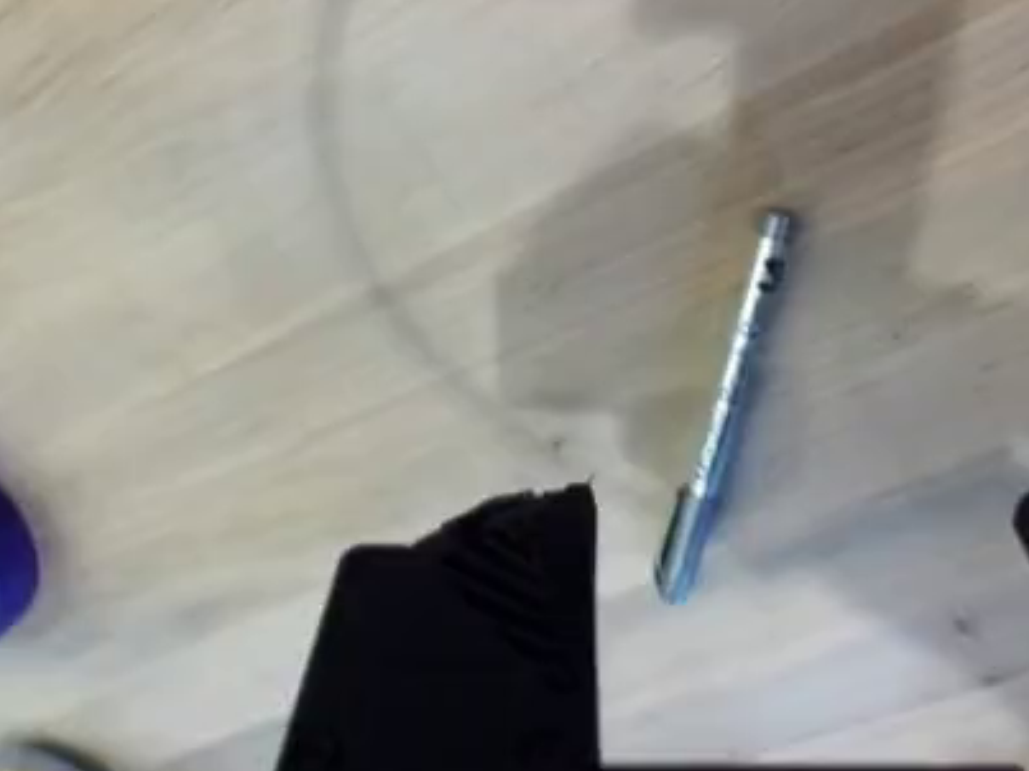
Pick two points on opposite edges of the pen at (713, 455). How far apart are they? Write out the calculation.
Physical span: about 14.1 cm
Edge pixels: (668, 602), (789, 209)
Span in pixels = sqrt((789 - 668)^2 + (602 - 209)^2) = 411 px
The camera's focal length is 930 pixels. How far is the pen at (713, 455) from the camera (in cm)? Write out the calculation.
Depth = focal length * physical span / span in pixels = 930 * 14.1 / 411 = 31.9 cm
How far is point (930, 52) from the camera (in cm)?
26.5
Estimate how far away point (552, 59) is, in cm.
27.8
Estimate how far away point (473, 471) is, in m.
0.334
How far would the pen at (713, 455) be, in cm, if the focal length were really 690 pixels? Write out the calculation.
Depth = focal length * physical span / span in pixels = 690 * 14.1 / 411 = 23.7 cm
